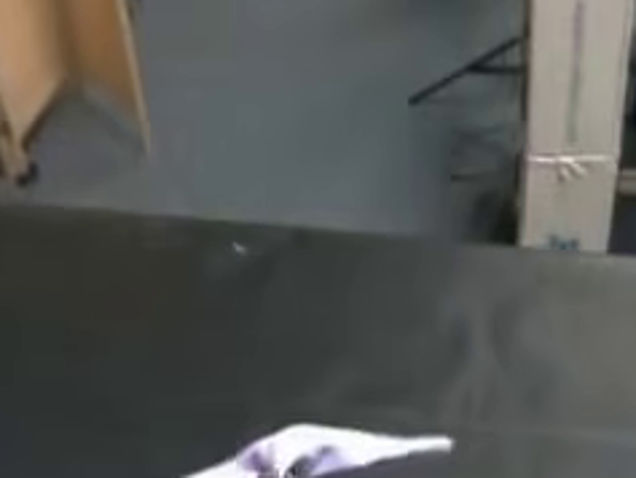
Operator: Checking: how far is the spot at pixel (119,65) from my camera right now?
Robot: 2357mm.
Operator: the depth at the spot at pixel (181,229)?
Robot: 522mm.
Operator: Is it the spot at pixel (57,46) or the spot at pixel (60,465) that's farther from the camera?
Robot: The spot at pixel (57,46).
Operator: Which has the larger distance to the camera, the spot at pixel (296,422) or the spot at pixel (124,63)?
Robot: The spot at pixel (124,63).
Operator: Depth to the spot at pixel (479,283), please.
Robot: 452mm.
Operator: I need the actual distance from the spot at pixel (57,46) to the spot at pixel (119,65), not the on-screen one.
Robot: 196mm.
